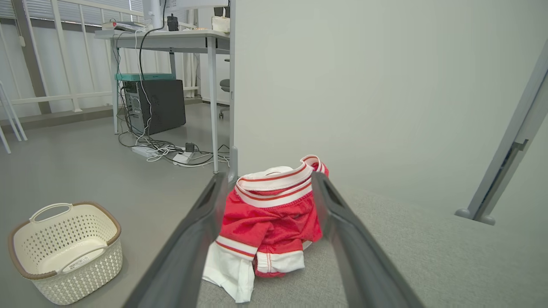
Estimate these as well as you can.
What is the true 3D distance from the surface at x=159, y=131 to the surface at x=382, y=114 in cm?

about 200.6 centimeters

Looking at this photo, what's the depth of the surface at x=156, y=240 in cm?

about 80.1 centimeters

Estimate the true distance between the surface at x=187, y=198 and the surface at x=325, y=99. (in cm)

about 81.3 centimeters

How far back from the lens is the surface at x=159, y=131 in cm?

about 204.0 centimeters

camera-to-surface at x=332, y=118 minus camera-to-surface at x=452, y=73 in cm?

about 20.8 centimeters

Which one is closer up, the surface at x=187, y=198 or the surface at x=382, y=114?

the surface at x=382, y=114

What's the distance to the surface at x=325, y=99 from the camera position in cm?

about 78.9 centimeters

